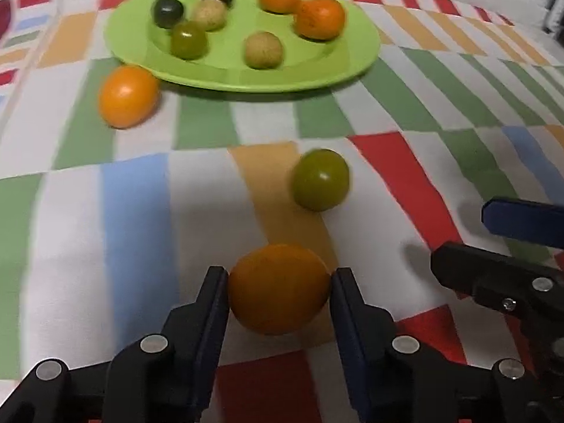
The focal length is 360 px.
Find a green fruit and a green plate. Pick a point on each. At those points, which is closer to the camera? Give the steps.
Green fruit: pixel (320, 179), depth ≈ 15.8 cm
Green plate: pixel (342, 63), depth ≈ 23.8 cm
Depths: 15.8 < 23.8
Answer: green fruit
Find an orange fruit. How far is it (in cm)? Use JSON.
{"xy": [279, 287], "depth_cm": 10.8}
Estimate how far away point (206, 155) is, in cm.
18.4
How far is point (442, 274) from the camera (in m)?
0.125
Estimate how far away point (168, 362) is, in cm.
7.3
